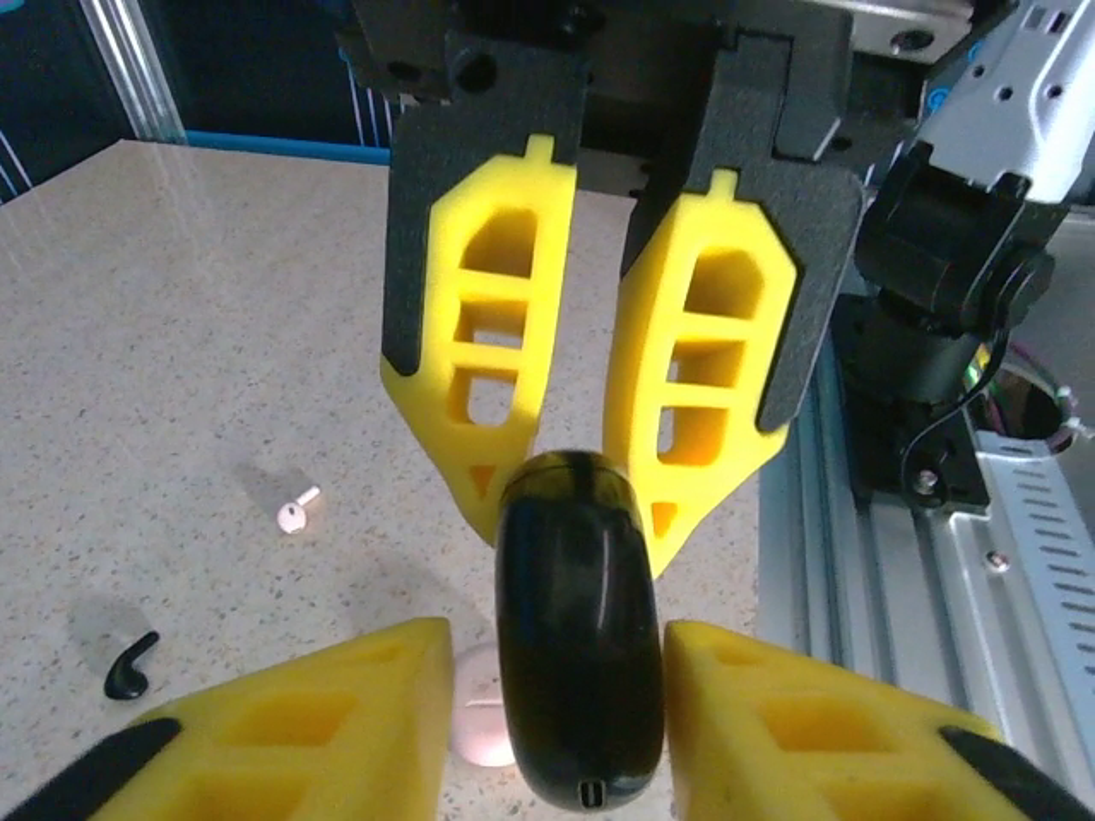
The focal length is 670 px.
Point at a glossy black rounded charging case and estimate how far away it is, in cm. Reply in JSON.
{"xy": [577, 650], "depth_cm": 7.5}
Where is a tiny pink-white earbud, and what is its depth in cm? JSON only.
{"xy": [295, 510], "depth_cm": 35.0}
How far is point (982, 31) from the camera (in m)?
0.099
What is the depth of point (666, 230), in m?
0.097
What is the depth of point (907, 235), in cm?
33.6
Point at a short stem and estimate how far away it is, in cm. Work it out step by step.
Pixel: (129, 669)
Opposite edges: (122, 700), (135, 641)
Apparent size = sqrt((135 - 122)^2 + (700 - 641)^2) = 60 px
True size: about 2.4 cm
Distance = focal length * true size / apparent size = 670 * 2.4 / 60 = 26.8 cm
